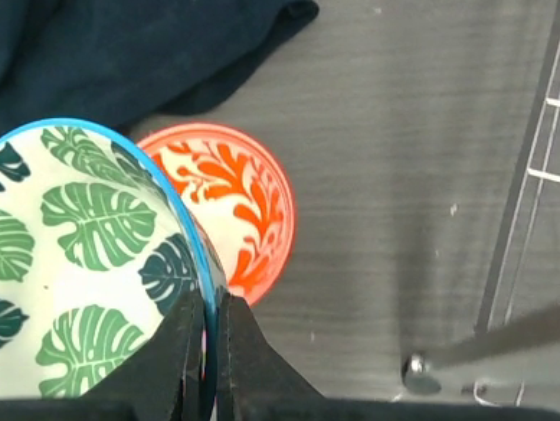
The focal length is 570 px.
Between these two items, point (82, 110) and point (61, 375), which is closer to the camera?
point (61, 375)

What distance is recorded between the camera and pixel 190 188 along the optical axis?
346 millimetres

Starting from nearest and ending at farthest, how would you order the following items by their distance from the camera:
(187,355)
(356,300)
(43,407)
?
(43,407) → (187,355) → (356,300)

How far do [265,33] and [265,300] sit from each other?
0.168m

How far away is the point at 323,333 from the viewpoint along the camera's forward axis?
1.098 feet

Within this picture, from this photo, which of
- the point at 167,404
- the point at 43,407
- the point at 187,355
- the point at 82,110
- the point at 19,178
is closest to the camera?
the point at 43,407

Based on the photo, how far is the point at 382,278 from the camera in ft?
1.118

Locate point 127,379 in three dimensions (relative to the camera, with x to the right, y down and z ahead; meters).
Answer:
(-0.024, 0.026, 0.084)

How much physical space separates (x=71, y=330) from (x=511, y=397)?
242mm

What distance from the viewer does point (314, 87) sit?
0.382m

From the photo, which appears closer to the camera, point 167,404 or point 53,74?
point 167,404

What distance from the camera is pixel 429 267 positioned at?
34.0 cm

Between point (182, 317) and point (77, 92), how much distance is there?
292 millimetres

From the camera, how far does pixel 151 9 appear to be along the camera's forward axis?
1.202 ft

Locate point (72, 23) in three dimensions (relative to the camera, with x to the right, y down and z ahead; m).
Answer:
(-0.144, -0.130, 0.383)

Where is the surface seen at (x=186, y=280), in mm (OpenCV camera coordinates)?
(-30, 22, 177)

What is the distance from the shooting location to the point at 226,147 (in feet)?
1.057

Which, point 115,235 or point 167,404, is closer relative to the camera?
point 167,404

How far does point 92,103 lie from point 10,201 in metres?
0.200

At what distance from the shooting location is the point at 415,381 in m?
0.316

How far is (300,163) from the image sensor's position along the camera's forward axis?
0.368 m

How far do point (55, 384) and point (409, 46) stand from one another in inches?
11.98

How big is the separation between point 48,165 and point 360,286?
21.4 centimetres
